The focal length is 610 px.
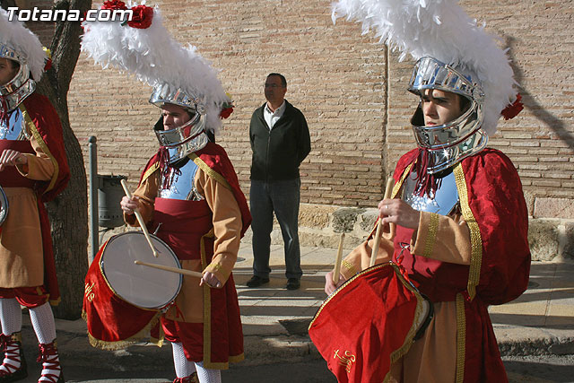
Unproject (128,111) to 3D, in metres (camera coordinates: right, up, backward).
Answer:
(-2.39, 1.21, -9.26)

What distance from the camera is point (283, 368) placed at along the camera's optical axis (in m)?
4.41

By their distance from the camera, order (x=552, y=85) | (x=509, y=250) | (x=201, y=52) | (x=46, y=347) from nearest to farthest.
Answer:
(x=509, y=250) → (x=46, y=347) → (x=552, y=85) → (x=201, y=52)

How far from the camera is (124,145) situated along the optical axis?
368 inches

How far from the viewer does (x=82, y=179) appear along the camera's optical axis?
508cm

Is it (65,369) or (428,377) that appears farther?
(65,369)

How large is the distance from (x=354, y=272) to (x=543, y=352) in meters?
2.56

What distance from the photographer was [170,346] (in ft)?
14.8

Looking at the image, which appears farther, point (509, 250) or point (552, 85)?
point (552, 85)

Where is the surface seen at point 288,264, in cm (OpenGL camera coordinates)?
(1, -72, -611)

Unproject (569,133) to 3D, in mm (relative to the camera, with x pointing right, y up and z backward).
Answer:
(3184, 656, -6898)

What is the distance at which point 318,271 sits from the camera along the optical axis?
6.83 meters

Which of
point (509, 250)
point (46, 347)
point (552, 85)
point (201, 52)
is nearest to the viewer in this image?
point (509, 250)

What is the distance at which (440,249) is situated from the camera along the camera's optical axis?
89.7 inches

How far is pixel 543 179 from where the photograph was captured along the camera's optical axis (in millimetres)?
7035

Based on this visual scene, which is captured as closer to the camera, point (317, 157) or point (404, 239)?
point (404, 239)

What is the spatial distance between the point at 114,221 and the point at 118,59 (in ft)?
10.3

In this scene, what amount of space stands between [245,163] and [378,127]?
1.95 m

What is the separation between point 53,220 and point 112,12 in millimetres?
2285

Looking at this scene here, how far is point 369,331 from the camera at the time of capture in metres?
2.20

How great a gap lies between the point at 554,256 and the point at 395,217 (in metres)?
5.42

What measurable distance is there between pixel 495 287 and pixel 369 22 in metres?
1.18

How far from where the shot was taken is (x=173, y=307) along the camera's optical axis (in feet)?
10.4
